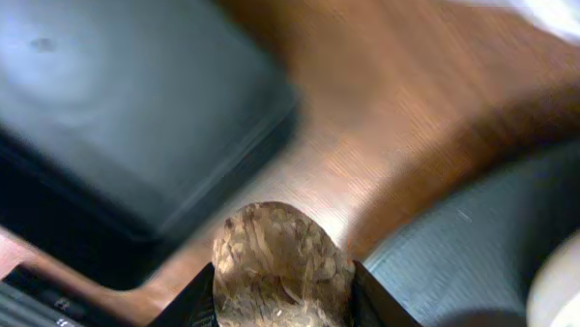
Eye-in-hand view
The real-world distance between the spot at [546, 317] and the spot at [443, 27] is approximately 20.6 centimetres.
Of the two, the spot at [399, 318] and the spot at [443, 27], the one nearest the camera is the spot at [399, 318].
As the crow flies, the spot at [399, 318] to the spot at [333, 277] is 1.8 centimetres.
